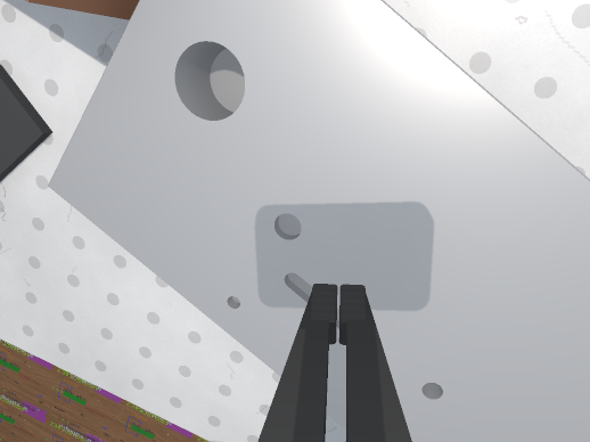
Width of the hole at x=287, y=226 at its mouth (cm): 1
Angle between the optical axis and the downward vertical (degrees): 26
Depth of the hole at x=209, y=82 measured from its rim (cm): 2
